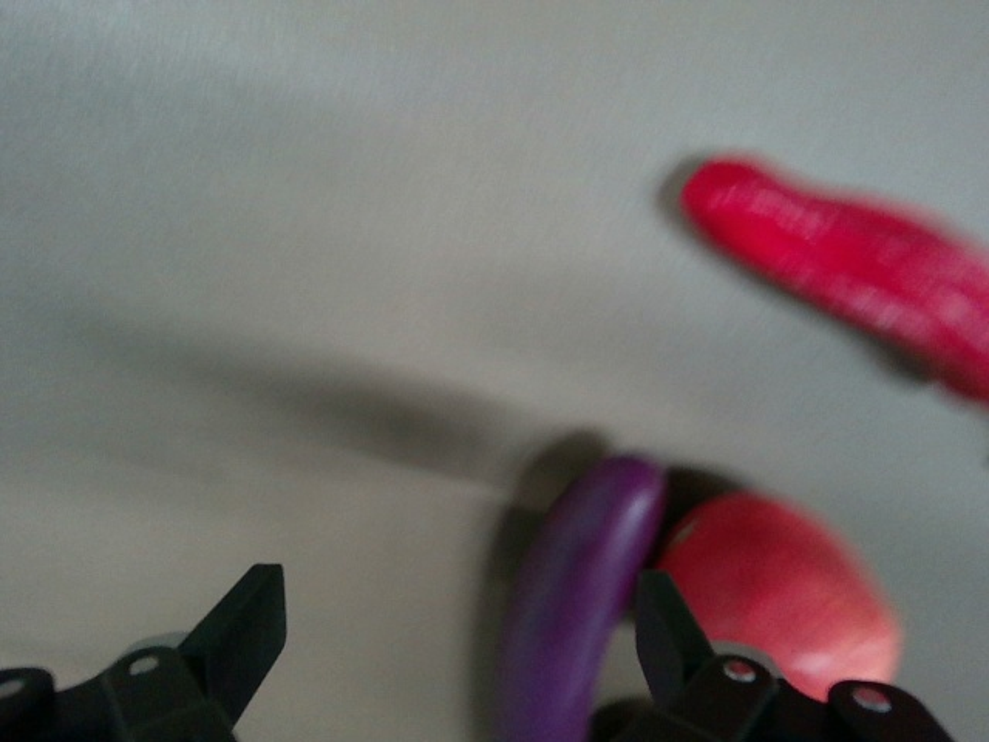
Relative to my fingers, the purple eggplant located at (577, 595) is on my right.
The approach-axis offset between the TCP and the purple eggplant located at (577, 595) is 29 millimeters.
